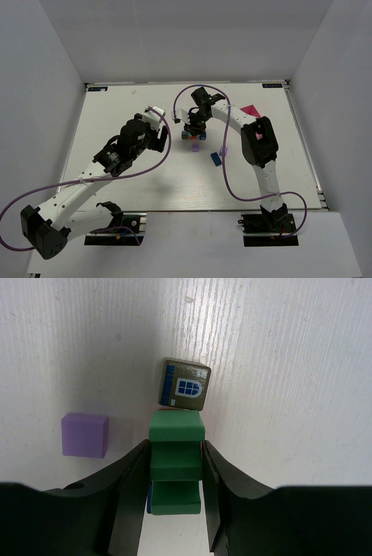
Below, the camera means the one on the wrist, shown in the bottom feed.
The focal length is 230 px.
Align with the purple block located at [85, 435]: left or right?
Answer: left
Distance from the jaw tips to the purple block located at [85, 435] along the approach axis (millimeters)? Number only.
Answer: 13
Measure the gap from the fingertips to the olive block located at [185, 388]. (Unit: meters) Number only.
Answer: 0.04
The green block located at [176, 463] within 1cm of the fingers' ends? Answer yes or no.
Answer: No.
